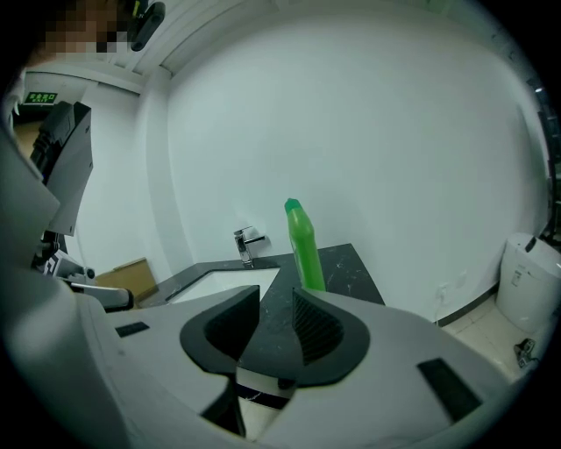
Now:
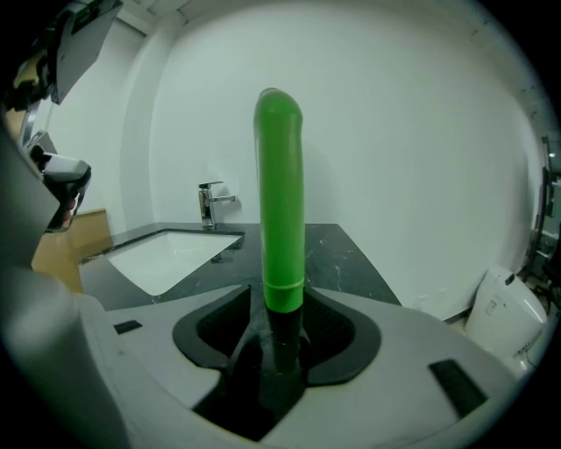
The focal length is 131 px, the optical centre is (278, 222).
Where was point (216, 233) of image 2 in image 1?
[256, 269]
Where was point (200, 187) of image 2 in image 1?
[235, 234]
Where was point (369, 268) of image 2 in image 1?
[369, 283]
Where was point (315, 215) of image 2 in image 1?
[331, 239]
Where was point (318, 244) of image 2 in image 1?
[336, 268]
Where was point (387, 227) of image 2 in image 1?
[394, 235]
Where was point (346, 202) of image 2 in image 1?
[354, 224]
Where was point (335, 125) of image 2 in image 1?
[332, 162]
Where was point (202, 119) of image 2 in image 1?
[221, 175]
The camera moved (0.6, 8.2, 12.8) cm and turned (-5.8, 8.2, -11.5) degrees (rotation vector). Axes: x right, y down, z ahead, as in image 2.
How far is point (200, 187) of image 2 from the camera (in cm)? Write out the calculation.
Match in image 1: (235, 234)
Lens distortion: too large to triangulate
Estimated depth ≈ 46.6 cm
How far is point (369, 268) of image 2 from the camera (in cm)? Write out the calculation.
Match in image 1: (369, 283)
Lens distortion: too large to triangulate
Estimated depth ≈ 17.4 cm
